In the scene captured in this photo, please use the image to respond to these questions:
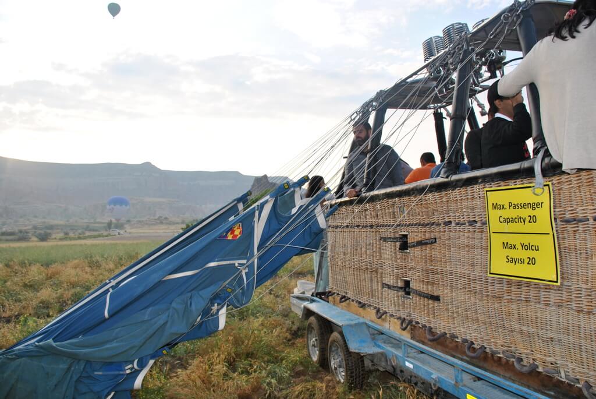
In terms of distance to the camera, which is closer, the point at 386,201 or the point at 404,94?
the point at 386,201

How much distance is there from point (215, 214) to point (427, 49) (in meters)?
2.93

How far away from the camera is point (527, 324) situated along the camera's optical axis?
2502 mm

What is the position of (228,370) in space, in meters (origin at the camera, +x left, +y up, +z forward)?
(0.89, -2.19, 5.66)

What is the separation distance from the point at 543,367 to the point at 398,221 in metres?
1.57

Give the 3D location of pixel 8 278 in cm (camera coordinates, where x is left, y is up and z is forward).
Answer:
(1004, -275, 1531)

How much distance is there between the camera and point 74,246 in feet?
126

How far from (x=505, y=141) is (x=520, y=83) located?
1.52 ft

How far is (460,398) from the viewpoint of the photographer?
118 inches

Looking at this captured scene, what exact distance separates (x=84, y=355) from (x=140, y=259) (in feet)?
3.80

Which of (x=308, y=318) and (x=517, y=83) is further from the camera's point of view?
(x=308, y=318)

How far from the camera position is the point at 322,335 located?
5.37m

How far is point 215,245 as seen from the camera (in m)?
4.20

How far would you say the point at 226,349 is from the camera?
615 cm

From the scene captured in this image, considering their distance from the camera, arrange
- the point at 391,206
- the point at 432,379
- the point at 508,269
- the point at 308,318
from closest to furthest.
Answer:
1. the point at 508,269
2. the point at 432,379
3. the point at 391,206
4. the point at 308,318

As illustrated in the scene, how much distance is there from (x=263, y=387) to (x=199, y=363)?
98 cm

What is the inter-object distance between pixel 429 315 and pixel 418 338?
35 cm

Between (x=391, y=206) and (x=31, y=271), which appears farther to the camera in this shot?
(x=31, y=271)

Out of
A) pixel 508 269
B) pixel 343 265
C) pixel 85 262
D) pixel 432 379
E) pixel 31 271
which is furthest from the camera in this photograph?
pixel 85 262

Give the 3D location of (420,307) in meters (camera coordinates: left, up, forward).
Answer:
(-0.96, -0.85, 3.47)

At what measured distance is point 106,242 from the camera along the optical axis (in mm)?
53812

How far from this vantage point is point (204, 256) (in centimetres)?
414

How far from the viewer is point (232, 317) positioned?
8.40 m
